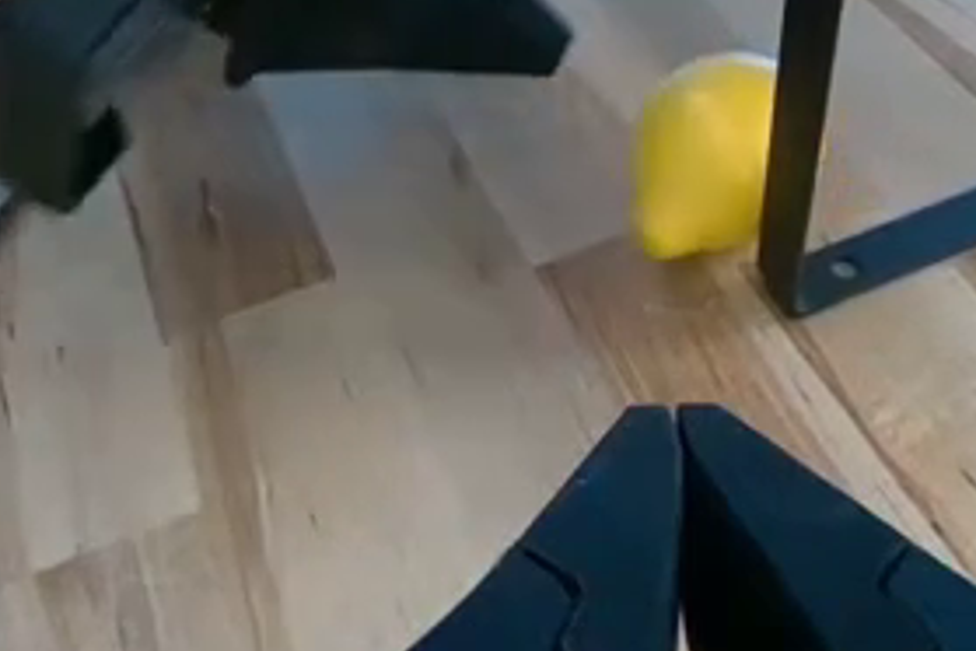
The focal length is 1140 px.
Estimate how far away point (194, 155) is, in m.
0.31
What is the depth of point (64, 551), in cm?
23.1
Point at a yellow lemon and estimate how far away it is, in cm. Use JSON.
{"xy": [704, 127], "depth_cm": 26.3}
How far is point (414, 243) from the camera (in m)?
0.29
